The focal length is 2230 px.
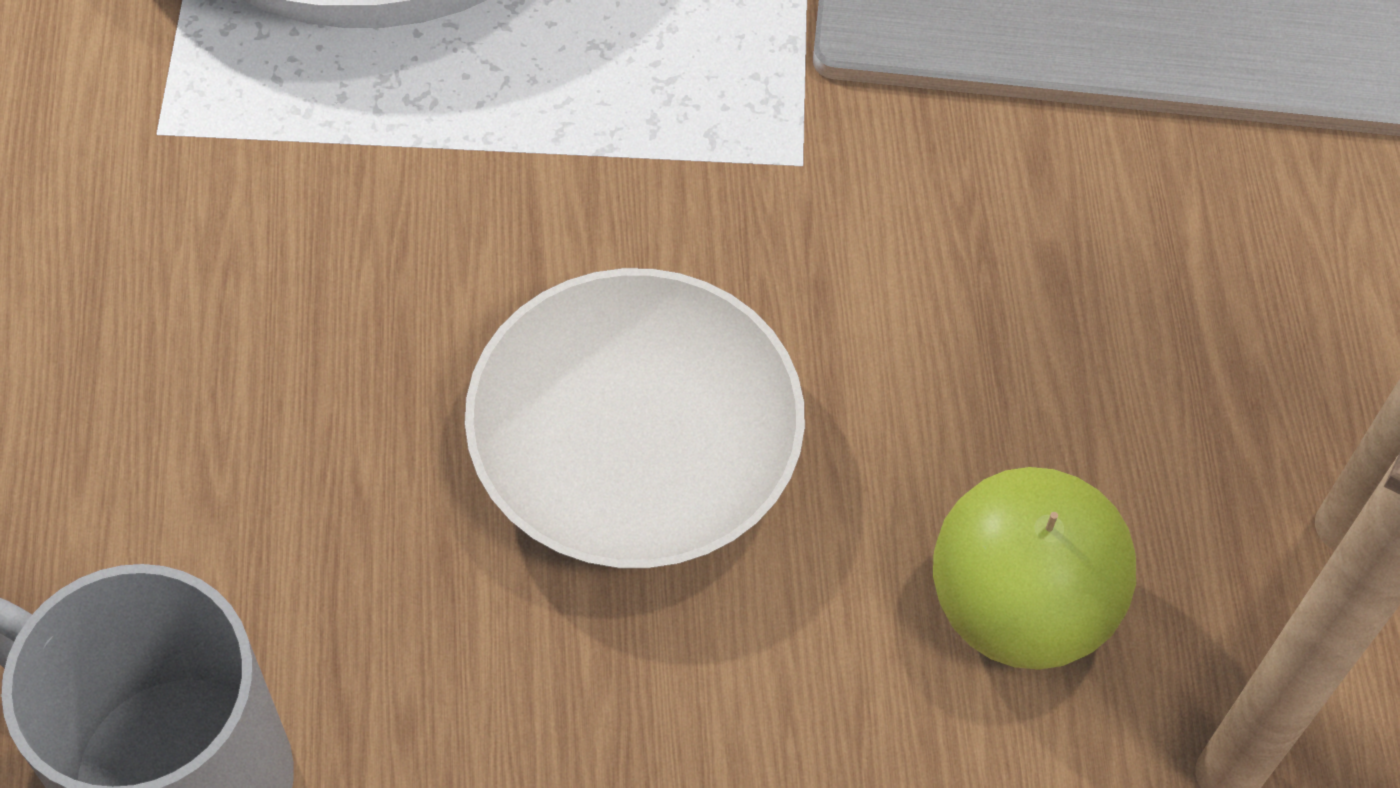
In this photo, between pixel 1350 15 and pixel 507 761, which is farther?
pixel 1350 15

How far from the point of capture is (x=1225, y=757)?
0.742 metres

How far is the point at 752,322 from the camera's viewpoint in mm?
826

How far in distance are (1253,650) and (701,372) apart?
22.5 centimetres

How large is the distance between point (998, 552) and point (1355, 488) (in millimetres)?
135

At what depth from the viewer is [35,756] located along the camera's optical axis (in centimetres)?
66.9

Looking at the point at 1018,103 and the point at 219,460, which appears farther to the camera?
the point at 1018,103

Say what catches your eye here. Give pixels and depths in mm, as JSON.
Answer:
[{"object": "bowl", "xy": [634, 418], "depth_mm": 832}]

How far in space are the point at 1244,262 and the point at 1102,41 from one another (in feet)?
0.362

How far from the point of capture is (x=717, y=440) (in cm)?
82.8

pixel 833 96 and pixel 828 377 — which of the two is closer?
pixel 828 377

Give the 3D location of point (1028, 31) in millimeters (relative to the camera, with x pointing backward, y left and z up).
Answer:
(-913, -134, 148)

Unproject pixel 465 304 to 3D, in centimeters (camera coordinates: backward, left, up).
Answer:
(-85.8, 9.0, 3.4)

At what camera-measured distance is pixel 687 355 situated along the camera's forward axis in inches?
33.12

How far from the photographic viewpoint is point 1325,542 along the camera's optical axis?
32.21 inches

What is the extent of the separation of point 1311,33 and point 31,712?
56.6cm

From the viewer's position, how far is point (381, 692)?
782 millimetres

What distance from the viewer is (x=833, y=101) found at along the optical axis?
90.9 cm
